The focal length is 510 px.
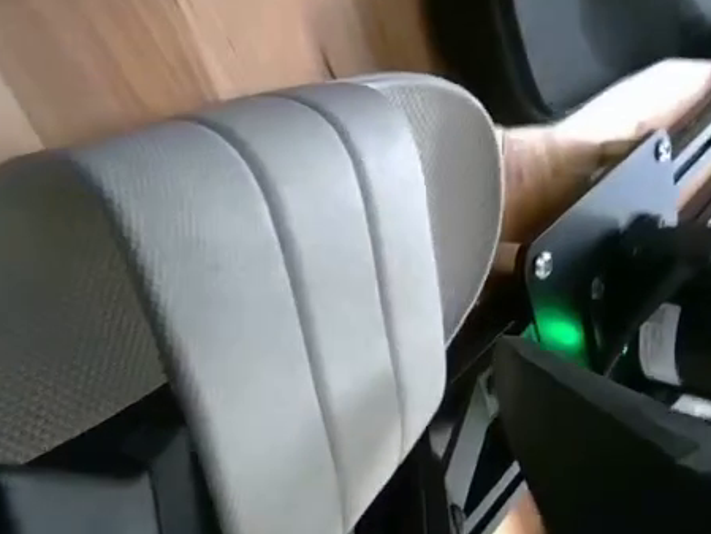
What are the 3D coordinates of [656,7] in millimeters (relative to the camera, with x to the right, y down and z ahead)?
(124, -108, 216)

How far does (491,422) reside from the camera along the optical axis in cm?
19.3

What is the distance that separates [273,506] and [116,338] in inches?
2.06

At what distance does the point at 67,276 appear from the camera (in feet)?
0.335

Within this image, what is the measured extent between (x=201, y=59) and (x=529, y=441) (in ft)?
0.357

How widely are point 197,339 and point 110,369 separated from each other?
5.2cm

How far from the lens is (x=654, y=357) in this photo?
0.203 metres

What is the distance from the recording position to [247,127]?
3.13 inches

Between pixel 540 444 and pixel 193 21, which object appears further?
pixel 193 21

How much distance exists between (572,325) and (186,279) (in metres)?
0.182

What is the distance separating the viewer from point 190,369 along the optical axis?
0.069 m

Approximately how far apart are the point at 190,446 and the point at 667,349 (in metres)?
0.191

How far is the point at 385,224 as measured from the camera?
94 mm

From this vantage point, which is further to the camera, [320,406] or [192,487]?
[320,406]

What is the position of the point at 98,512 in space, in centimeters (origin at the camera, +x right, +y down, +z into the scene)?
(-2.3, 2.2, 4.5)

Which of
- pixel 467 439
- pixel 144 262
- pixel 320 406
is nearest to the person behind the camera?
pixel 144 262

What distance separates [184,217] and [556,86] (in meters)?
0.155

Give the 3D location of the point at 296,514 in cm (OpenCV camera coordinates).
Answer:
(-1.0, 4.2, 8.6)

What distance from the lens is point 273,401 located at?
0.079 metres

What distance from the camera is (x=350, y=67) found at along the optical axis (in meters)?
0.148

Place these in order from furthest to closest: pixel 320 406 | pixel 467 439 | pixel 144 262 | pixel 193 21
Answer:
pixel 467 439 > pixel 193 21 > pixel 320 406 > pixel 144 262

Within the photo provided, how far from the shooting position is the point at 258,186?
0.076 m

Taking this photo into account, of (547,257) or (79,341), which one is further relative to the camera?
(547,257)
